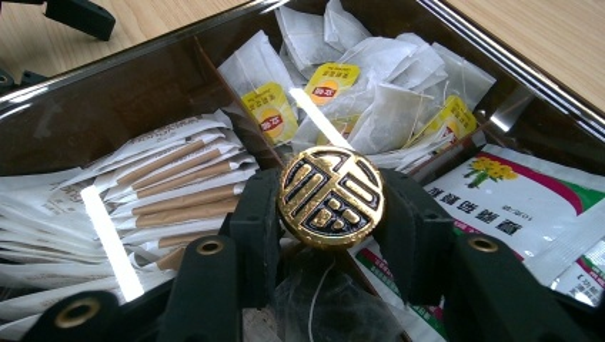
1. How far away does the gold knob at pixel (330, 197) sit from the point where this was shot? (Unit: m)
0.089 m
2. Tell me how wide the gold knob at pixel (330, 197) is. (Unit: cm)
3.1 cm
